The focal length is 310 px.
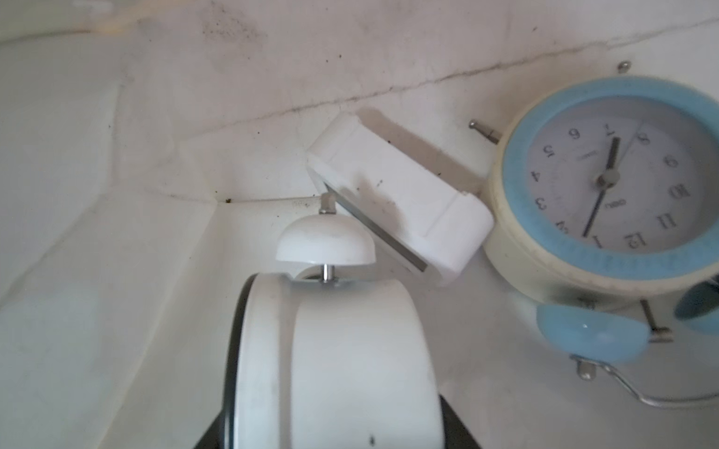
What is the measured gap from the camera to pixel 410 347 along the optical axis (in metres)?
0.084

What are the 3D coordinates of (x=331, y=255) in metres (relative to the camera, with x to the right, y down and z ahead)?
(-0.009, 0.009, 0.095)

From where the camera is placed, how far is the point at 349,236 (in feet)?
0.323

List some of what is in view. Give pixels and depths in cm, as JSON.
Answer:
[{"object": "round white alarm clock", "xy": [335, 366], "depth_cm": 7.9}, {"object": "blue-rimmed alarm clock", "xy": [625, 187], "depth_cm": 12.7}, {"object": "white rectangular clock", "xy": [402, 202], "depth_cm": 13.3}]

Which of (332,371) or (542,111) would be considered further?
(542,111)

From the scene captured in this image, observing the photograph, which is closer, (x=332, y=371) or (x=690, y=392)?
(x=332, y=371)

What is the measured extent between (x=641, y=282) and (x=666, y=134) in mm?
57

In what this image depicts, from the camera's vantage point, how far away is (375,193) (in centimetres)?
13.5

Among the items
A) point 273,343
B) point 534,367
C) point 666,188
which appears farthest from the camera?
point 534,367

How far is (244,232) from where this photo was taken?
19.6cm

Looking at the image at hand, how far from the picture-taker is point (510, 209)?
12.6 centimetres

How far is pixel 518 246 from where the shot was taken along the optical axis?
0.126 meters

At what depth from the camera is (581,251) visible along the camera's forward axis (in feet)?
0.379

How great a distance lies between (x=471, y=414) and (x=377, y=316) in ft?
0.266

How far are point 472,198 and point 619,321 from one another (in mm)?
62

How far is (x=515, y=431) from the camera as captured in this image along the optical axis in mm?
132

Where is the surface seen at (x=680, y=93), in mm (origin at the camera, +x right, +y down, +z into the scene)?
(116, -44, 127)

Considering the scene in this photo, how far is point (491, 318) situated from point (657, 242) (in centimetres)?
6.8
